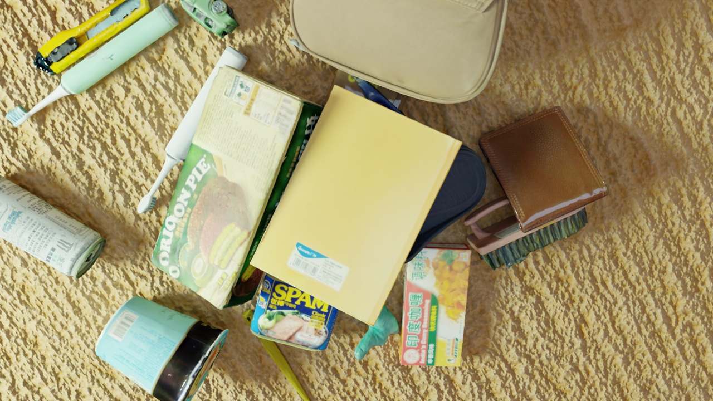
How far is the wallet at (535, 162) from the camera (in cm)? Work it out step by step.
Edges: (518, 120), (566, 213)
Real size across the view ~ 11.9 cm
Apparent size = sqrt((566 - 518)**2 + (213 - 120)**2) = 105 px
Focal length ~ 510 px
Depth = focal length * real size / apparent size = 510 * 11.9 / 105 = 57.8 cm
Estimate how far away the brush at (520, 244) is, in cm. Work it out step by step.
Edges: (481, 258), (583, 206)
Real size across the view ~ 13.5 cm
Apparent size = sqrt((583 - 481)**2 + (258 - 206)**2) = 114 px
Depth = focal length * real size / apparent size = 510 * 13.5 / 114 = 60.4 cm
